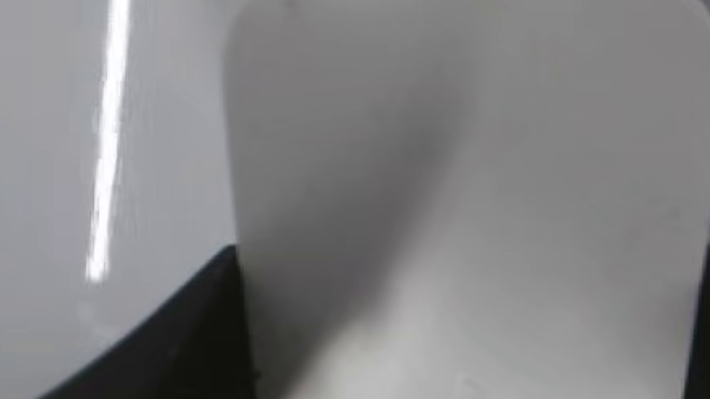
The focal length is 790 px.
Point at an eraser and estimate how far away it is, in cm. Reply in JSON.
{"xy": [470, 192], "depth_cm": 10.1}
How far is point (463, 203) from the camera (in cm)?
10.2
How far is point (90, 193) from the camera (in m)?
0.16
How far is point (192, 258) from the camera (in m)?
0.16
